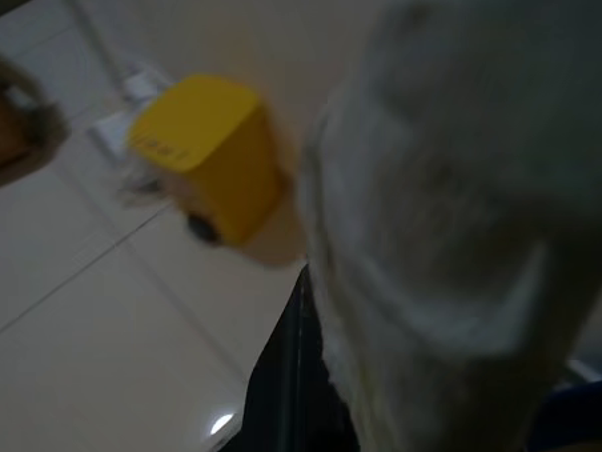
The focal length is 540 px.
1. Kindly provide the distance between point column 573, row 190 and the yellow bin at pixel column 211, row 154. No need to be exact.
89 cm
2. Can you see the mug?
no
